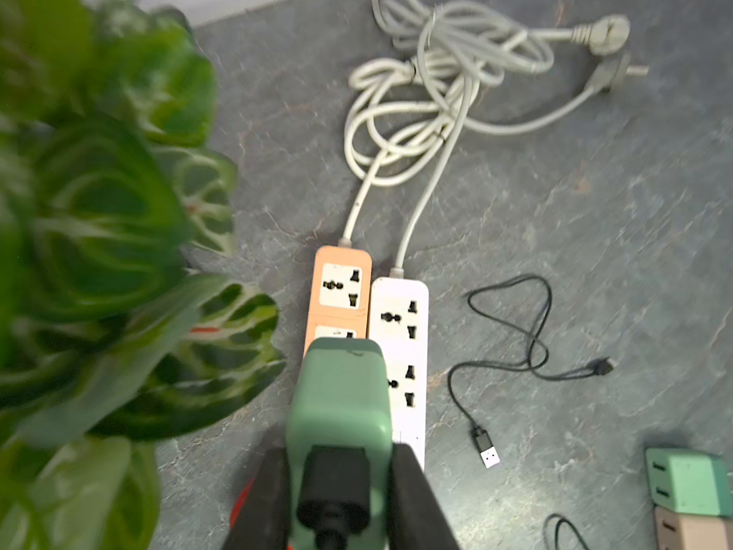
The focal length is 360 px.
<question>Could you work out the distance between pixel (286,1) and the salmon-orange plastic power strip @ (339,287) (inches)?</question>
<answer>12.4 in</answer>
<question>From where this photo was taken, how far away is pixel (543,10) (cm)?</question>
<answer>42.2 cm</answer>
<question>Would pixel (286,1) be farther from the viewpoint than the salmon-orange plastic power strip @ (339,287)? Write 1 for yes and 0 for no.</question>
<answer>1</answer>
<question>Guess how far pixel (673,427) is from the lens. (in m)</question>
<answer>0.349 m</answer>
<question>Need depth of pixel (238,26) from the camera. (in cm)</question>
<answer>37.1 cm</answer>
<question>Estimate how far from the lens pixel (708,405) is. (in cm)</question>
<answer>35.8 cm</answer>
